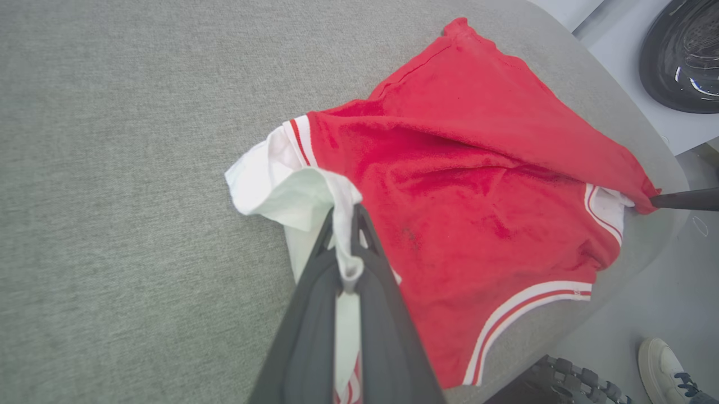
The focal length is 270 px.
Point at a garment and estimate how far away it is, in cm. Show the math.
Position in the image: (497, 186)
Opposite edges: (404, 65), (557, 299)
Size in pixels = √((557 - 404)² + (299 - 65)²) = 280 px
Real size ≈ 24.0 cm
Distance = focal length × real size / size in pixels = 270 × 24.0 / 280 = 23.1 cm
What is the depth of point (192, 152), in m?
0.165
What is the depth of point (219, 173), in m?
0.165
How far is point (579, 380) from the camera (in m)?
0.408
